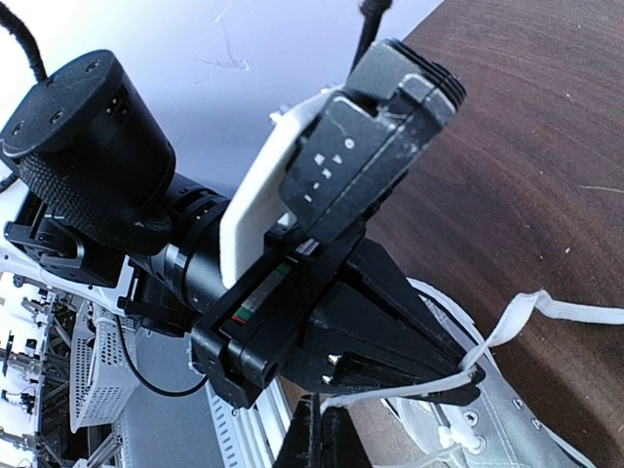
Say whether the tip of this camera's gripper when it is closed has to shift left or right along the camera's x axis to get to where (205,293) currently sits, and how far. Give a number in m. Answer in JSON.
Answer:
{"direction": "left", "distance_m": 0.050}

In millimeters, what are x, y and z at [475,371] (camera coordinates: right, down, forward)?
(64, 57, 116)

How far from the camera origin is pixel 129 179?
0.11 meters

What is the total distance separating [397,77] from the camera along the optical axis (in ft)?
0.20

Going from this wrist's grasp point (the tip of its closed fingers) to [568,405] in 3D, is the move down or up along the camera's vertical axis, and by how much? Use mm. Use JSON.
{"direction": "down", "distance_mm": 59}

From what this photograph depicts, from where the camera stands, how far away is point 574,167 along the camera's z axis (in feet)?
0.68

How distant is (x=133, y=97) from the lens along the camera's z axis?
0.10 metres

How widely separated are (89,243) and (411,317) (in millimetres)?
171

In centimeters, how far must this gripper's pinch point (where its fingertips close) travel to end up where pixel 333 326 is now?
2.8

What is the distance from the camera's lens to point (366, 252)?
0.13 metres

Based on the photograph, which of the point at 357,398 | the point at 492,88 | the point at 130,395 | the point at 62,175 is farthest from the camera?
the point at 130,395

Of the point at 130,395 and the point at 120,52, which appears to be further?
the point at 130,395

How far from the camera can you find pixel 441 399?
12.2cm

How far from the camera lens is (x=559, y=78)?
23.7cm

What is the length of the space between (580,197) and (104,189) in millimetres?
297

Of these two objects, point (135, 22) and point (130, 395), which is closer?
point (135, 22)

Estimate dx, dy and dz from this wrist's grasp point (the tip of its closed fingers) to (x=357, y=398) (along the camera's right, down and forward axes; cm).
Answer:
(1.6, 1.8, 3.9)

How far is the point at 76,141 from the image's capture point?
0.09 metres

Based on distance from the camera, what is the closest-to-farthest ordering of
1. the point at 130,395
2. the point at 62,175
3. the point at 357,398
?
1. the point at 62,175
2. the point at 357,398
3. the point at 130,395

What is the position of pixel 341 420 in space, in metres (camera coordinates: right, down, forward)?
(0.006, 0.048, 0.075)

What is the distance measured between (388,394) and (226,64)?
0.46 meters

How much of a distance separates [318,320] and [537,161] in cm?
24.3

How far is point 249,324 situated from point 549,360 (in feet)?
0.67

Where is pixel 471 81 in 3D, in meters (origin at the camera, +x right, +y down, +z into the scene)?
(0.170, -0.166, 0.311)

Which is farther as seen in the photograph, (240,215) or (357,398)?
(357,398)

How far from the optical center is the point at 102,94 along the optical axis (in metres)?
0.09

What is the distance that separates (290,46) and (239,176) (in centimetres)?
22.7
